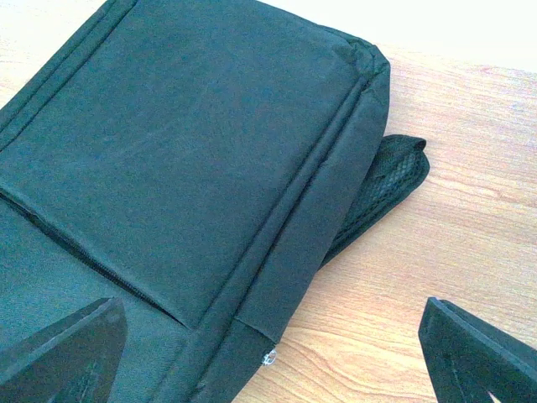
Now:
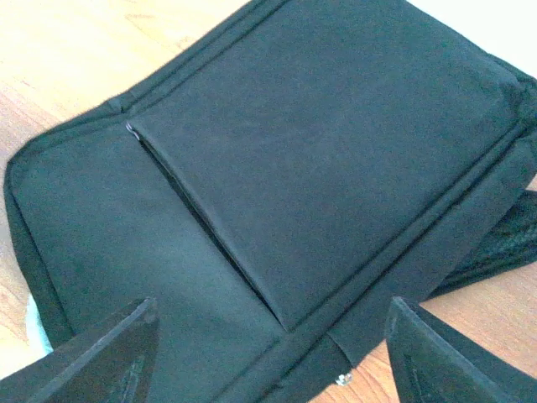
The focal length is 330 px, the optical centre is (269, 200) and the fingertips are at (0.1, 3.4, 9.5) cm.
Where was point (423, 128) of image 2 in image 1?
[275, 99]
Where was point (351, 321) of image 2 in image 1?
[255, 298]
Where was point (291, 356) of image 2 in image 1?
[203, 353]
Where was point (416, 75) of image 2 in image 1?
[257, 55]
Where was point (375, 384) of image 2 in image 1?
[309, 352]
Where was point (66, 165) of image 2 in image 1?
out of view
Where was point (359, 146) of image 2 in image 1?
[218, 130]
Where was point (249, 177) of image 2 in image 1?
[114, 190]
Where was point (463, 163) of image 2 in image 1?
[320, 122]
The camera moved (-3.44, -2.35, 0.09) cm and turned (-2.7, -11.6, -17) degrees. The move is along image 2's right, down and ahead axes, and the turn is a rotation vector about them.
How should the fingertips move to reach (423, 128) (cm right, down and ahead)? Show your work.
Same point in image 1: (275, 99)
Lens distortion: small
Corrected for the turn = (275, 99) rotated by (2.7, 11.6, 17) degrees = (376, 95)
Parallax in x = 376 − 423 = -47 px
Pixels from centre = 376 − 269 = 107 px
Depth = (focal length × move right − pixels from centre × move ahead) / parallax = (330 × (-3.44) − 107 × 0.09) / (-47) = (-1135.2 − 9.63) / (-47) = -1144.83 / (-47) = 24.4 cm
Right of the camera ≈ 11.6 cm
Down from the camera ≈ -5.5 cm
Offset = (right, down, depth) − fingertips = (11.6, -5.5, 24.4) − (0.1, 3.4, 9.5) = (11.5, -8.9, 14.9) cm
Would closing now pinch that exact spot? no
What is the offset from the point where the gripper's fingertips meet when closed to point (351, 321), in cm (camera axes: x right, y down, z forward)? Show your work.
Same point in image 1: (255, 298)
Lens distortion: small
Corrected for the turn = (255, 298) rotated by (2.7, 11.6, 17) degrees = (295, 283)
Parallax in x = 295 − 351 = -56 px
Pixels from centre = 295 − 269 = 26 px
Depth = (focal length × move right − pixels from centre × move ahead) / parallax = (330 × (-3.44) − 26 × 0.09) / (-56) = (-1135.2 − 2.34) / (-56) = -1137.54 / (-56) = 20.3 cm
Right of the camera = (x − centre x) × depth / focal length = (351 − 269) × 20.3 / 330 = 5.0 cm
Down from the camera = (y − centre y) × depth / focal length = (321 − 200) × 20.3 / 330 = 7.4 cm
Offset = (right, down, depth) − fingertips = (5.0, 7.4, 20.3) − (0.1, 3.4, 9.5) = (4.9, 4.0, 10.8) cm
Would closing now pinch that exact spot? no
